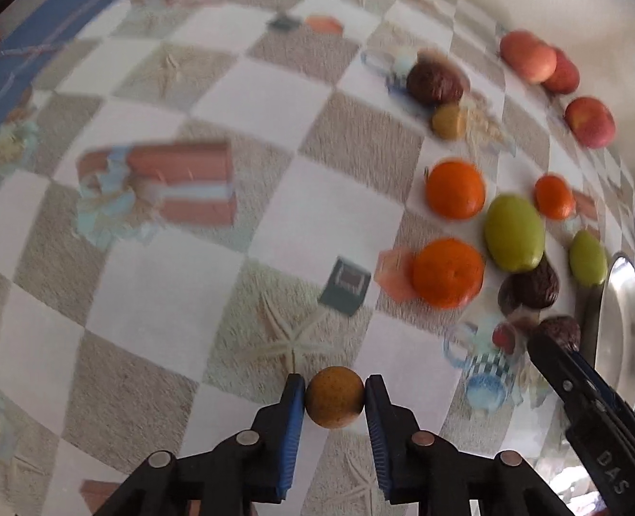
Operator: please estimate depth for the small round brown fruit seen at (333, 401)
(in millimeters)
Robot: 103
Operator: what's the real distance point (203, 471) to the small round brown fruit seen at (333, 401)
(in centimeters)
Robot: 5.8
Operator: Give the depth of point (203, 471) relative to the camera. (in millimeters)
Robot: 57
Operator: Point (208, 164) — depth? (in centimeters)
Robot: 13.7
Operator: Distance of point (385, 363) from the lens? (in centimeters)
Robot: 13.6
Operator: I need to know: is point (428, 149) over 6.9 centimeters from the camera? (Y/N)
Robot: Y
